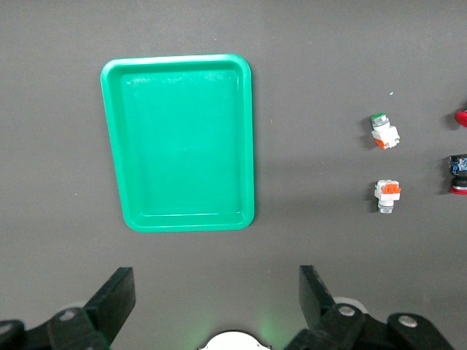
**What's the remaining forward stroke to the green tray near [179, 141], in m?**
0.394 metres

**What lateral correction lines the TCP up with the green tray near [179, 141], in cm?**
9.9 centimetres left

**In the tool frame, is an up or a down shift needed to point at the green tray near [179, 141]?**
up

